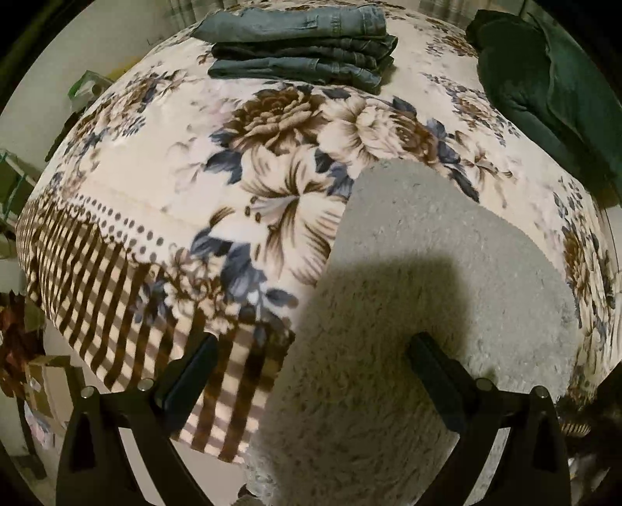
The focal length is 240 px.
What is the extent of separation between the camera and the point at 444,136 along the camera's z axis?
0.903ft

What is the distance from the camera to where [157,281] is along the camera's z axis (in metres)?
0.197

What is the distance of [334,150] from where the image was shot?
25.2cm

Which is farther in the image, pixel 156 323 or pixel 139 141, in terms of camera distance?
pixel 139 141

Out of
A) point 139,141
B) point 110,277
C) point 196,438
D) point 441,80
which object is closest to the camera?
point 196,438

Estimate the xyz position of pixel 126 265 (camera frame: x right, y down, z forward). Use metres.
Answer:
(-0.203, 0.003, 0.200)

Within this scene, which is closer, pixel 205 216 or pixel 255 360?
pixel 255 360

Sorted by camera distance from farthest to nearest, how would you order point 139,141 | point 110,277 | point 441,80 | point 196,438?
point 441,80, point 139,141, point 110,277, point 196,438

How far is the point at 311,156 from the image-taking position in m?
0.249

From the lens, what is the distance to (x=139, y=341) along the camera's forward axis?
177 millimetres

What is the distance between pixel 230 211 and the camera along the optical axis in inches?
8.75

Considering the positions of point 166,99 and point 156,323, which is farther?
point 166,99

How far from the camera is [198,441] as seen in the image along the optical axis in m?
0.153

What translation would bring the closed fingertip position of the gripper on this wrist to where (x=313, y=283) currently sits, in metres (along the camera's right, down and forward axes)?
(0.001, -0.017, 0.070)

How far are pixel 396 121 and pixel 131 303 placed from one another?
0.399m

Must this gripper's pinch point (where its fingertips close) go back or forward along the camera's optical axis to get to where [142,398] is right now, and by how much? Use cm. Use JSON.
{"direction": "back", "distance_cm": 7.6}

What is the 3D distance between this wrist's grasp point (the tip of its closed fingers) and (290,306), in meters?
0.066

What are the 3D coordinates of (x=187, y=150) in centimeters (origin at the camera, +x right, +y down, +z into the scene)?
(-16.2, -14.5, 25.2)

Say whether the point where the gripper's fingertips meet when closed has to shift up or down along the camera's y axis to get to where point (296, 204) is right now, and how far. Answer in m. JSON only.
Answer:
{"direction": "up", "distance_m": 0.091}

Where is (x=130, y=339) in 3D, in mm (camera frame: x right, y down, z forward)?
(-182, 78, 177)

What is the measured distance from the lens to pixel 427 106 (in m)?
0.300

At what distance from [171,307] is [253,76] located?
382 mm

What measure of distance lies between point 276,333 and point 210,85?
0.416 meters

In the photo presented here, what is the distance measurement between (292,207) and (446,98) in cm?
38.4

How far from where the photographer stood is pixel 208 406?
164 millimetres

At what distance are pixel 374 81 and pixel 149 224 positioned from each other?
0.379m

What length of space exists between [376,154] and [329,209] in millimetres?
101
